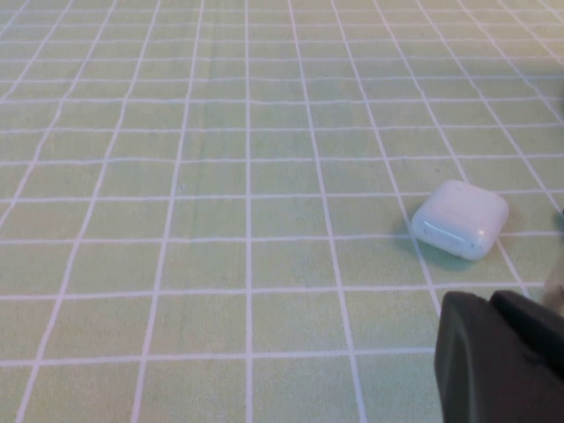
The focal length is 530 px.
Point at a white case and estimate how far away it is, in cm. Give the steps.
Position in the image: (460, 219)
Edges: (424, 202), (498, 234)
Size in pixels = sqrt((498 - 424)**2 + (234 - 202)**2) = 81 px
True size ~ 4.3 cm
Distance from the camera = focal length * true size / size in pixels = 530 * 4.3 / 81 = 28.1 cm
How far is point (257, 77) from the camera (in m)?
0.454
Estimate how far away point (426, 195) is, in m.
0.340
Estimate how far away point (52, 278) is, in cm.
28.4
